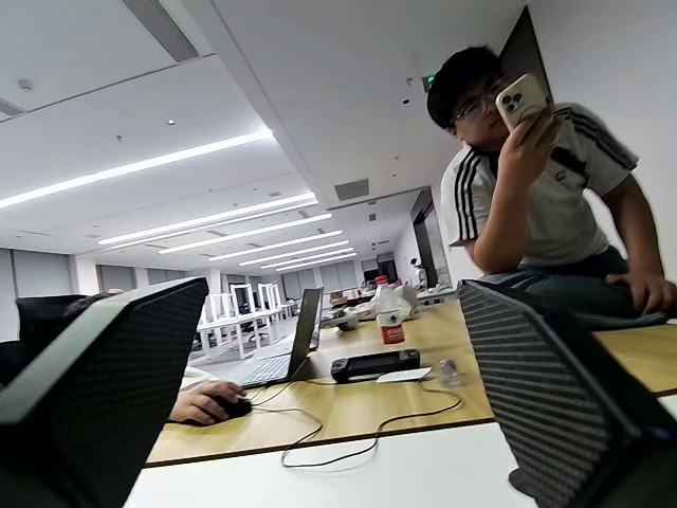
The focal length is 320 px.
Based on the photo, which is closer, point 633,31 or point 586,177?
point 586,177

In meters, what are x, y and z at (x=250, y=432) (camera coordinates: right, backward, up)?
(-0.144, -0.524, -0.264)

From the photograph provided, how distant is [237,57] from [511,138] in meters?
2.12

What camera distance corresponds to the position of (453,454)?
0.35m

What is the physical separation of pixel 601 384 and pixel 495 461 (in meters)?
0.34

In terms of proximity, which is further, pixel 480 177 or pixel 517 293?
pixel 480 177

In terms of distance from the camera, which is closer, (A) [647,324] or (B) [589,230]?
(A) [647,324]

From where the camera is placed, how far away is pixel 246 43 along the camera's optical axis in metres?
2.04

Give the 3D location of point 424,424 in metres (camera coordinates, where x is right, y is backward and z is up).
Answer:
(0.116, -0.432, -0.208)

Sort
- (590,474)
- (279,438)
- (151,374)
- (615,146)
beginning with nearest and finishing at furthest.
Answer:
(590,474)
(151,374)
(279,438)
(615,146)

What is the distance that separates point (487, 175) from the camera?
3.000 ft

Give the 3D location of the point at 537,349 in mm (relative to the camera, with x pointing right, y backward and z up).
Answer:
(38, -62, -15)

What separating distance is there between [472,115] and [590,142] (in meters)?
0.34

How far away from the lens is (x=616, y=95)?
1571mm

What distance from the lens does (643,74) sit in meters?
1.40

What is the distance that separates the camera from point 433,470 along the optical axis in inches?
12.84

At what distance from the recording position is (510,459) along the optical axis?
12.54 inches

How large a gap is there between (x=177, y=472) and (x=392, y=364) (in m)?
0.43

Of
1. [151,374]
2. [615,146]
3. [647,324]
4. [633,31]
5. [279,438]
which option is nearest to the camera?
[151,374]

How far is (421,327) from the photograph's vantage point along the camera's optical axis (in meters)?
1.24

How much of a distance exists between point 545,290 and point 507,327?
33.47 inches

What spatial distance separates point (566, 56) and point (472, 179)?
1.66 m

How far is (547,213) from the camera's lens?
0.93 meters
